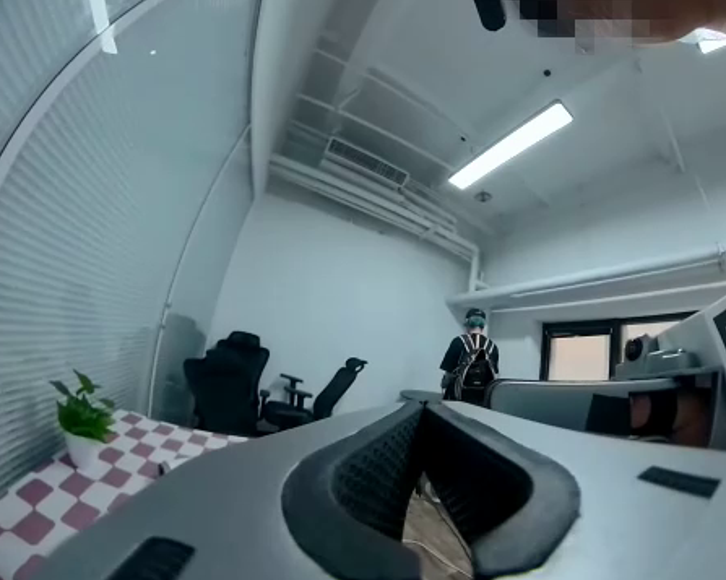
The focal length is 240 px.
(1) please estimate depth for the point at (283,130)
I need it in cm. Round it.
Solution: 226 centimeters
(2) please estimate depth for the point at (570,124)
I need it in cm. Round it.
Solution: 143 centimeters
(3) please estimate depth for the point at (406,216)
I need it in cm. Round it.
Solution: 275 centimeters
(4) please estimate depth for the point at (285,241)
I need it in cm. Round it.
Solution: 271 centimeters
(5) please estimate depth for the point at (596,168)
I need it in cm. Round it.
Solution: 165 centimeters
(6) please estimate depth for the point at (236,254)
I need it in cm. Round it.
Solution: 250 centimeters
